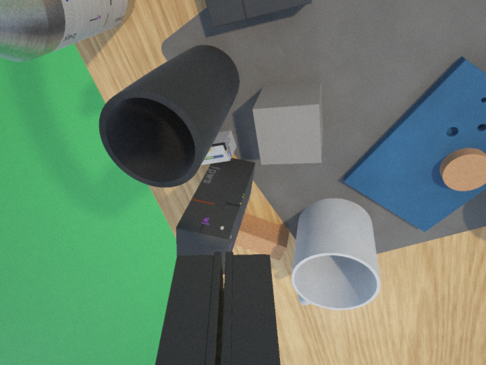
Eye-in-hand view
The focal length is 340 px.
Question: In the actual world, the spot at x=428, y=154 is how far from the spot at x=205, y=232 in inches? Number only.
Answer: 8.6

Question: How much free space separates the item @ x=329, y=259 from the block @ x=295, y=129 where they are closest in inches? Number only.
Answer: 3.2

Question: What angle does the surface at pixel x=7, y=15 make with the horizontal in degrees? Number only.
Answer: 58

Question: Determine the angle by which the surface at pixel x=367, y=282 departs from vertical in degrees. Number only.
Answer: 0

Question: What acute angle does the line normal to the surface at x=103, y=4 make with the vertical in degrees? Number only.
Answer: 90

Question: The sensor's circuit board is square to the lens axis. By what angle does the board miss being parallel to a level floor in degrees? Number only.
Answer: 37

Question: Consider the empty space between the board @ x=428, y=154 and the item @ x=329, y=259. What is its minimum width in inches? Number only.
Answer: 0.8

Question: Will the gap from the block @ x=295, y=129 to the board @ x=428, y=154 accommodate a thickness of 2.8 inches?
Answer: no

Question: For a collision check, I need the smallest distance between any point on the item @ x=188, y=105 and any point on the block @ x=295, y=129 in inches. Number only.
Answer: 0.8

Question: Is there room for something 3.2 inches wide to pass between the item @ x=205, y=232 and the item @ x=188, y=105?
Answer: no

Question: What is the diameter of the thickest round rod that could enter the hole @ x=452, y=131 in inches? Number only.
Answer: 0.4

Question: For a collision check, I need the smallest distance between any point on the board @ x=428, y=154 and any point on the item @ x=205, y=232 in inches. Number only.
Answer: 3.8

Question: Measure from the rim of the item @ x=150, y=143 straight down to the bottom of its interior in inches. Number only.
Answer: 5.0

